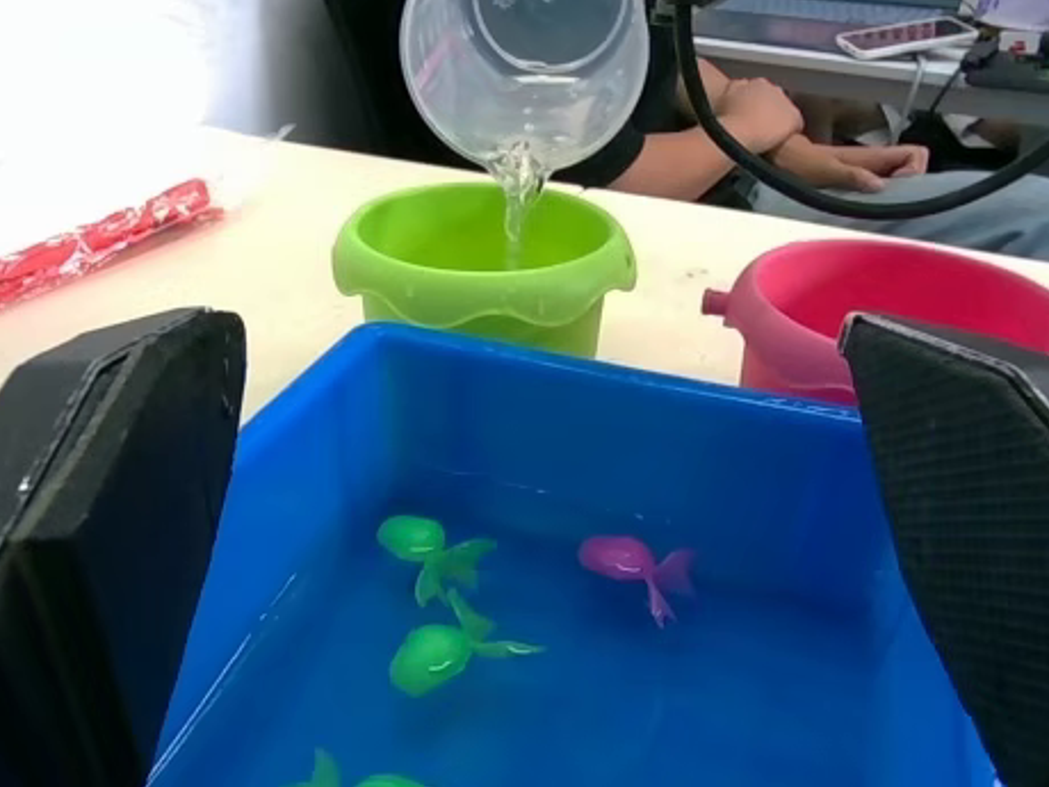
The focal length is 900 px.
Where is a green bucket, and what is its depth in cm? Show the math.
Position in the image: (393, 263)
Edges: (338, 235), (633, 284)
Span in pixels = √((633 − 338)² + (284 − 235)²) = 299 px
True span ≈ 12.0 cm
Distance from the camera = focal length × true span ÷ span in pixels = 900 × 12.0 ÷ 299 = 36.1 cm
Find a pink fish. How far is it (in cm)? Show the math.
Position in the image: (616, 557)
Edges: (608, 536), (682, 594)
Span in pixels = √((682 − 608)² + (594 − 536)²) = 94 px
True span ≈ 3.1 cm
Distance from the camera = focal length × true span ÷ span in pixels = 900 × 3.1 ÷ 94 = 29.7 cm
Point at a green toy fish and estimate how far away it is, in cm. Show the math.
Position in the image: (413, 537)
Edges: (386, 548), (474, 580)
Span in pixels = √((474 − 386)² + (580 − 548)²) = 94 px
True span ≈ 3.2 cm
Distance from the camera = focal length × true span ÷ span in pixels = 900 × 3.2 ÷ 94 = 30.6 cm
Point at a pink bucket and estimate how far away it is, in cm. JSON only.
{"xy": [808, 290], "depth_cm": 37.7}
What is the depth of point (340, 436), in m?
0.302
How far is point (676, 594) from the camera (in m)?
0.298
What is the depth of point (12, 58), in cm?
70.5
